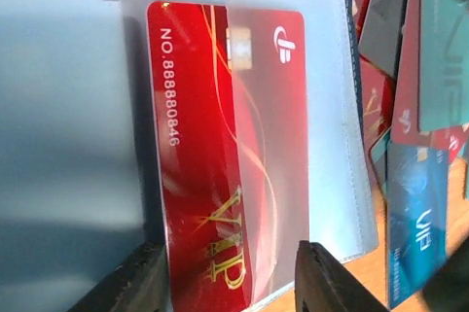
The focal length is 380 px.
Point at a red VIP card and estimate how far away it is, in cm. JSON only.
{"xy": [230, 106], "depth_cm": 10.1}
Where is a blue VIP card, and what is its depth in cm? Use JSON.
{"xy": [416, 169], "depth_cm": 18.2}
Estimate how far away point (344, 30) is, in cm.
14.2
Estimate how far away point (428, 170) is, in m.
0.189
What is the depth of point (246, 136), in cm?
10.7
